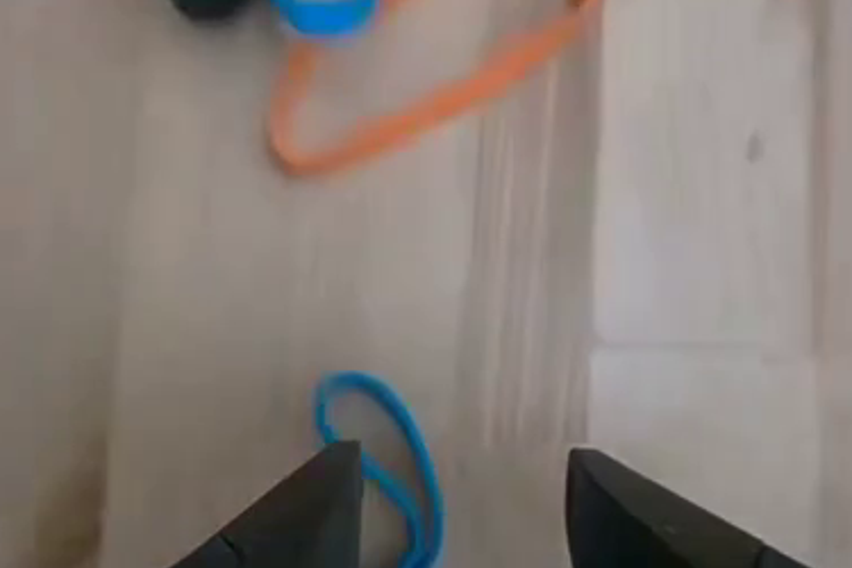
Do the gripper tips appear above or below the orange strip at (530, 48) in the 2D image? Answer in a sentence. The gripper tips appear below the orange strip at (530, 48) in the 2D image.
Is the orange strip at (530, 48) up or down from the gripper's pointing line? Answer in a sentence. To aim directly at the orange strip at (530, 48), the end effector must shift, in its own frame, up.
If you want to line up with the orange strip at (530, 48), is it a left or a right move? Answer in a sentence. To center on the orange strip at (530, 48), the arm must translate right.
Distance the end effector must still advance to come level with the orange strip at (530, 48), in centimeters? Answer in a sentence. Along the gripper's pointing direction, the orange strip at (530, 48) lies ahead of the fingertips by 7 cm.
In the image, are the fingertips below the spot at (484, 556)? No.
